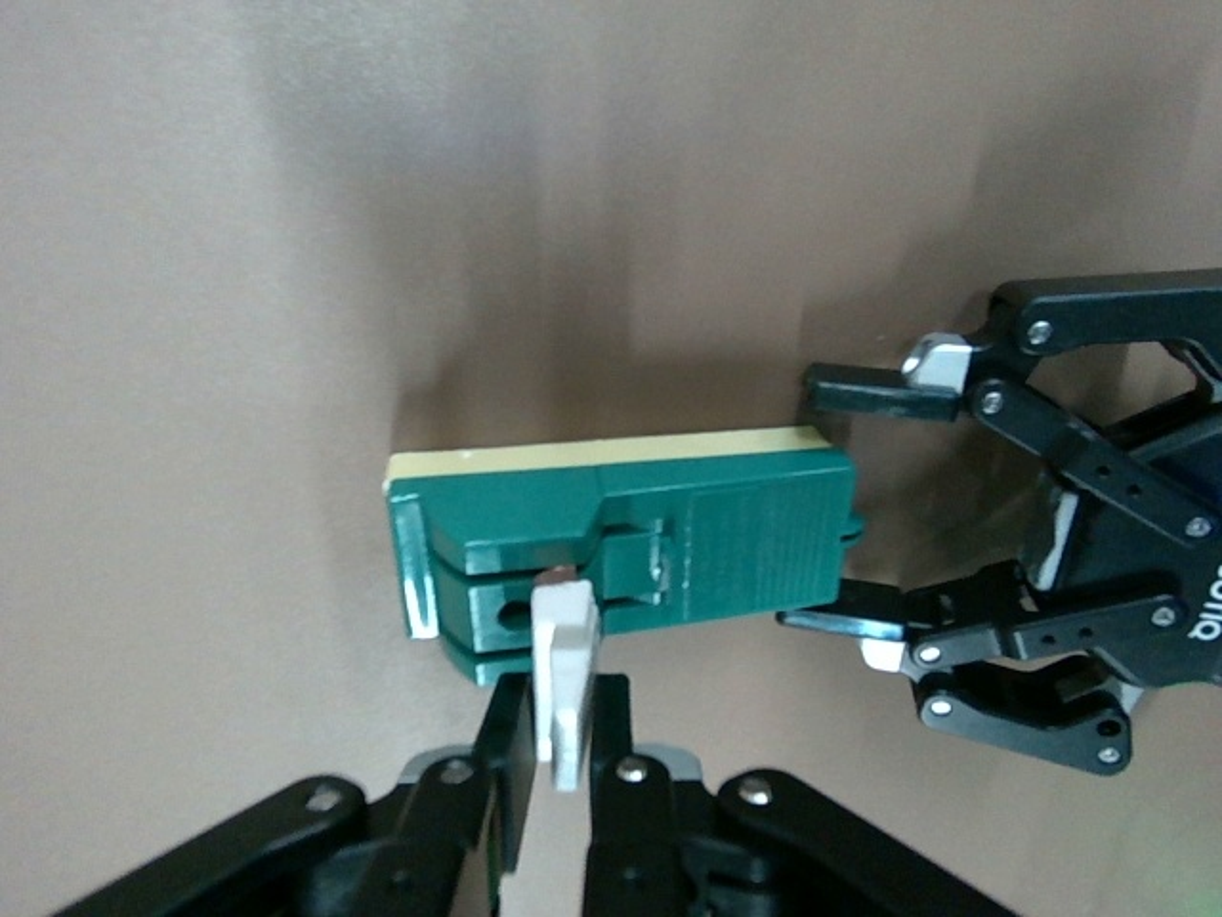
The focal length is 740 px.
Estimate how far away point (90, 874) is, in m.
0.232
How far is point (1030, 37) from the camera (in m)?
0.183
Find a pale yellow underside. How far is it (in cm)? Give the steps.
Location: (541, 457)
Opposite edges: (387, 467), (820, 436)
Size in pixels = √((820 − 387)² + (467 − 436)²) = 434 px
Real size ≈ 11.7 cm
Distance from the camera = focal length × real size ÷ size in pixels = 740 × 11.7 ÷ 434 = 19.9 cm
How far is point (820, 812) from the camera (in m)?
0.104
